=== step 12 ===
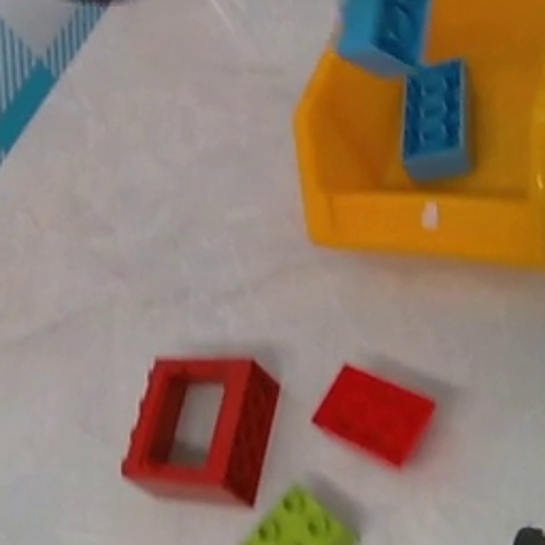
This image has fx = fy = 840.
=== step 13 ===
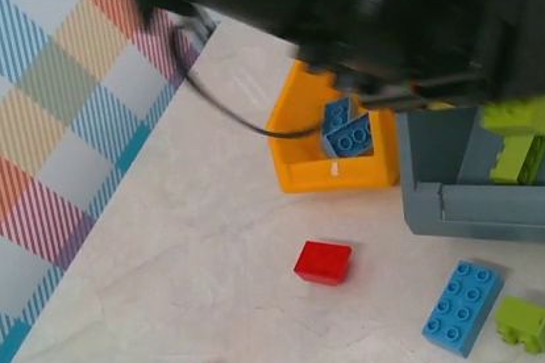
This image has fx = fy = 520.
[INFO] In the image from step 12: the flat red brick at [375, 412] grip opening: 0.032 metres
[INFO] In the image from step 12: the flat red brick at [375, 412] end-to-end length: 0.046 metres
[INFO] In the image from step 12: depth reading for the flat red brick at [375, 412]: 0.358 metres
